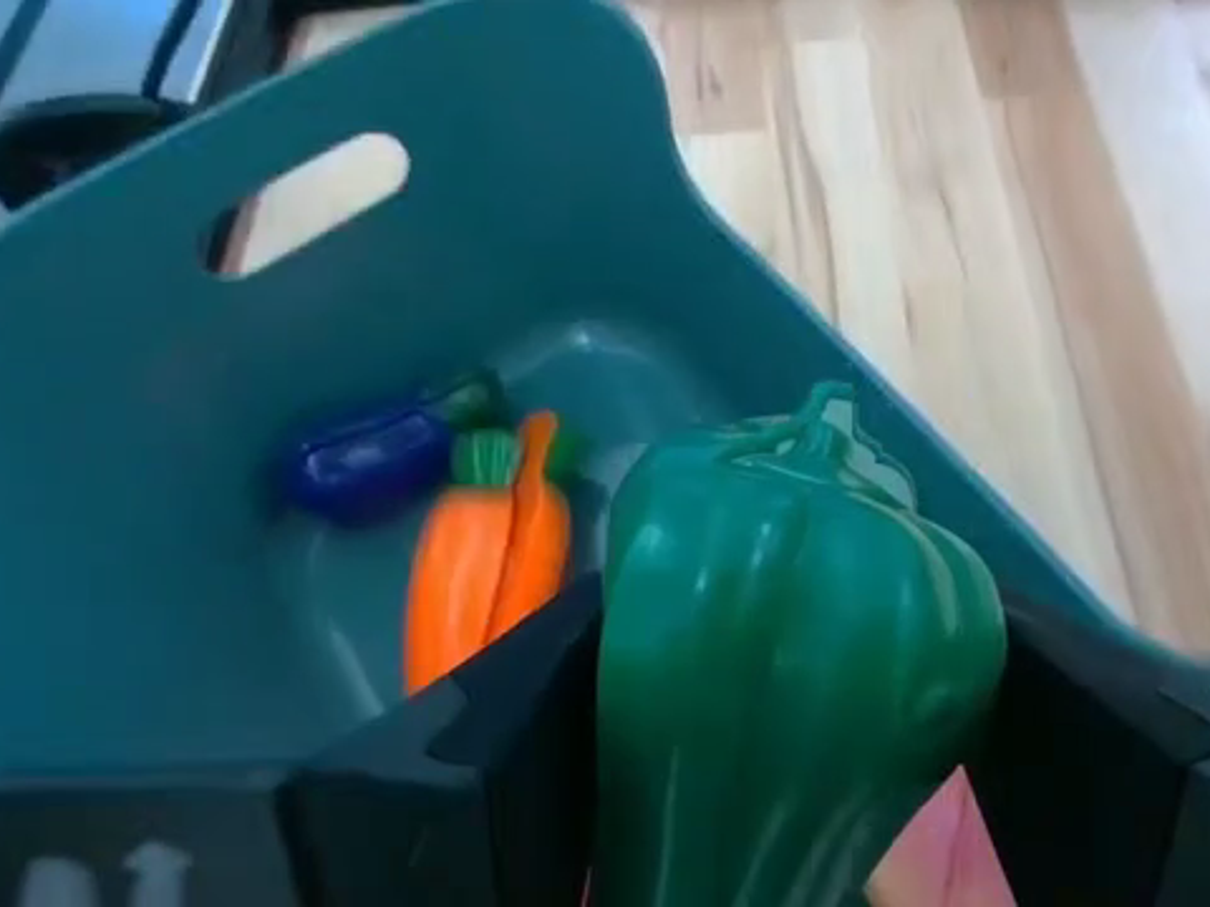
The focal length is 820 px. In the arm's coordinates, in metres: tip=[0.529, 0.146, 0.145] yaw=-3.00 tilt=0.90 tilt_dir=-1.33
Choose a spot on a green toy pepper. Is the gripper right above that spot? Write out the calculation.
Green toy pepper: at (795, 658)
Where the gripper would land: (774, 604)
Error right in the image ≈ 0.003 m
Error up in the image ≈ -0.018 m
Image right, in the arm's axes = (cos(yaw), sin(yaw)) = (cos(-3.00), sin(-3.00)) = (-0.990, -0.141)
Image up, in the arm's axes = (-sin(yaw), cos(yaw)) = (0.141, -0.990)
Move = error right × image right + error up × image up = 0.003 × (-0.990, -0.141) + (-0.018) × (0.141, -0.990) = (-0.006, 0.017) m
Target = tip + move = (0.529, 0.146) + (-0.006, 0.017) = (0.523, 0.163) m
Length of the move = √((-0.006)² + 0.017²) = 0.018 m
Lined up (within 0.02 m)? 0.018 < 0.02, so yes
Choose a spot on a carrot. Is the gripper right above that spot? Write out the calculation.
Carrot: at (485, 560)
Where the gripper would land: (774, 604)
Error right in the image ≈ -0.083 m
Error up in the image ≈ 0.055 m
Image right, in the arm's axes = (cos(yaw), sin(yaw)) = (cos(-3.00), sin(-3.00)) = (-0.990, -0.141)
Image up, in the arm's axes = (-sin(yaw), cos(yaw)) = (0.141, -0.990)
Move = error right × image right + error up × image up = -0.083 × (-0.990, -0.141) + 0.055 × (0.141, -0.990) = (0.090, -0.043) m
Target = tip + move = (0.529, 0.146) + (0.090, -0.043) = (0.619, 0.103) m
Length of the move = √(0.090² + (-0.043)²) = 0.100 m
Lined up (within 0.02 m)? 0.100 ≥ 0.02, so no
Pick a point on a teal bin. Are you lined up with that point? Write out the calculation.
Teal bin: at (112, 505)
Where the gripper would land: (774, 604)
Error right in the image ≈ -0.166 m
Error up in the image ≈ 0.056 m
Image right, in the arm's axes = (cos(yaw), sin(yaw)) = (cos(-3.00), sin(-3.00)) = (-0.990, -0.141)
Image up, in the arm's axes = (-sin(yaw), cos(yaw)) = (0.141, -0.990)
Move = error right × image right + error up × image up = -0.166 × (-0.990, -0.141) + 0.056 × (0.141, -0.990) = (0.172, -0.032) m
Target = tip + move = (0.529, 0.146) + (0.172, -0.032) = (0.701, 0.114) m
Length of the move = √(0.172² + (-0.032)²) = 0.175 m
Lined up (within 0.02 m)? 0.175 ≥ 0.02, so no
